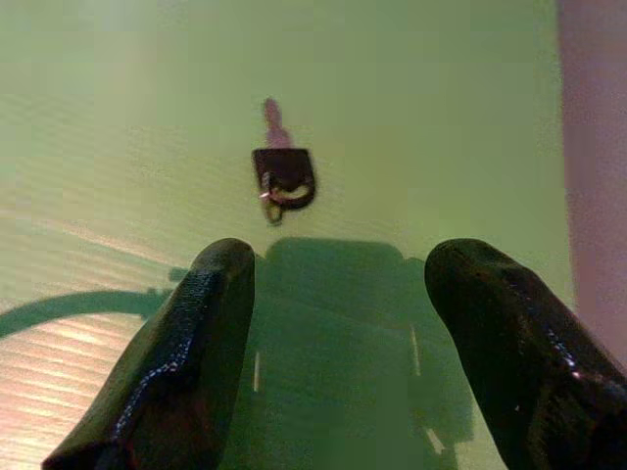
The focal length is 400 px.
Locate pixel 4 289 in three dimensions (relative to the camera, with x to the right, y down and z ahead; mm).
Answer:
(-78, 14, 99)

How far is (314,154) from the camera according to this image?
0.135 meters

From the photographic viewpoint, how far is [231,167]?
0.124 m

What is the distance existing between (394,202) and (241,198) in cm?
5.3

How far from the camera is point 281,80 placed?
14.0 centimetres

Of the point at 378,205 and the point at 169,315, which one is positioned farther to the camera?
the point at 378,205

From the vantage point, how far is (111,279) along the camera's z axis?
0.107m

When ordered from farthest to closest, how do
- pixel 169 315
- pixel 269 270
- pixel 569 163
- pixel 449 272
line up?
pixel 569 163, pixel 269 270, pixel 449 272, pixel 169 315

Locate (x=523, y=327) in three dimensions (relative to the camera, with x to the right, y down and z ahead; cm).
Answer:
(3.5, 1.6, 6.6)

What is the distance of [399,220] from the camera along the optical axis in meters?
0.137

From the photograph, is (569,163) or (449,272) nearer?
(449,272)

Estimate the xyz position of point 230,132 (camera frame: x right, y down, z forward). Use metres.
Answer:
(-0.027, -0.032, 0.128)

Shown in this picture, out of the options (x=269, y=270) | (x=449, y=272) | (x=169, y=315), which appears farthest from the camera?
(x=269, y=270)

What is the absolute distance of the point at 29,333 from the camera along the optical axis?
10.0 cm

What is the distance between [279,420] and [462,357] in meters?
0.051

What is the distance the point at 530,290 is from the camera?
2.74 inches

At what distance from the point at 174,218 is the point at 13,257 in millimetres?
40

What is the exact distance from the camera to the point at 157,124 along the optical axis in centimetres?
12.1

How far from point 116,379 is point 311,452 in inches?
2.52

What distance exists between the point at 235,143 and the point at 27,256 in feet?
0.214

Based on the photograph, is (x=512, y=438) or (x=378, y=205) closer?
(x=512, y=438)

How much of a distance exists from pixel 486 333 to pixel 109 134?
113 mm

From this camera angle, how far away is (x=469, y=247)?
91 mm
